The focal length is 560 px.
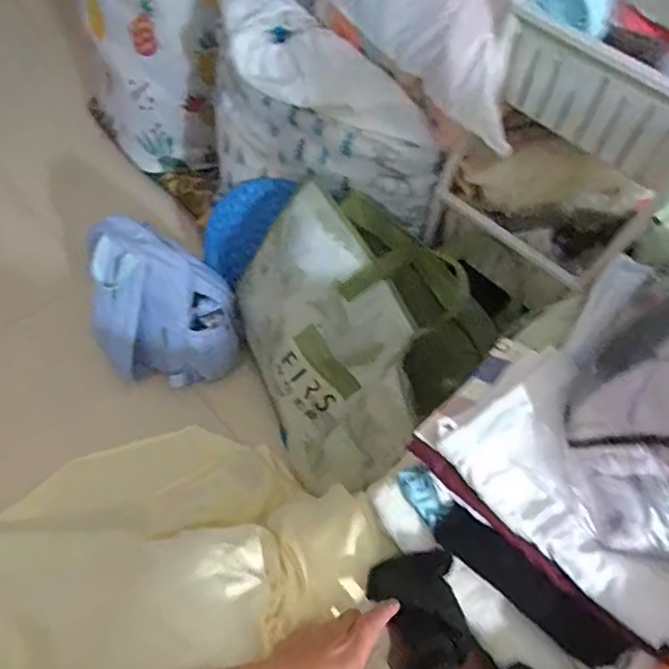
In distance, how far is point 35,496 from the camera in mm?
949

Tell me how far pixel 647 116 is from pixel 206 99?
0.940 m

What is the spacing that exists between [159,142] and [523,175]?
91.2 cm

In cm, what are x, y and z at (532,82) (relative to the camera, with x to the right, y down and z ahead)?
(23.2, -29.6, 65.7)

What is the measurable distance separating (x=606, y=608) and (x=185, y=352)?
779mm

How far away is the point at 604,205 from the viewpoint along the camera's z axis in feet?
2.771

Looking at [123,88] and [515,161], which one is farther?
[123,88]

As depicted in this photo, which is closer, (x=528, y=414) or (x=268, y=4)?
(x=528, y=414)

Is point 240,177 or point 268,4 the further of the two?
point 240,177

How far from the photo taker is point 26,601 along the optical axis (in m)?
0.485

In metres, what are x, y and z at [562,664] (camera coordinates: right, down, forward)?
(0.193, 0.279, 0.468)

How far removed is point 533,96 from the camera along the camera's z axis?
2.190 ft

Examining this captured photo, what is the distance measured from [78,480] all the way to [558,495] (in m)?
0.808

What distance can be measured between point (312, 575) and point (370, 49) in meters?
0.681

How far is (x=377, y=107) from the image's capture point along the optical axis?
0.768 meters

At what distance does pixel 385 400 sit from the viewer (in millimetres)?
794

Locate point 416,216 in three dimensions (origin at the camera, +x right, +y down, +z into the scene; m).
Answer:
(0.130, -0.187, 0.887)

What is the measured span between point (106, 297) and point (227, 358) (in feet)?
0.788

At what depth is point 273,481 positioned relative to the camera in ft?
3.094

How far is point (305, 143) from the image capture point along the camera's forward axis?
87.0 cm

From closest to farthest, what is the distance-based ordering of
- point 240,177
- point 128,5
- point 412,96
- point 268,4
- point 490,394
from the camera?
point 490,394 → point 412,96 → point 268,4 → point 240,177 → point 128,5

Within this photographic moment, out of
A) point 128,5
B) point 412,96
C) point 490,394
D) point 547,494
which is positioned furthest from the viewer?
point 128,5

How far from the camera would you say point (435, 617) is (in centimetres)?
51.3
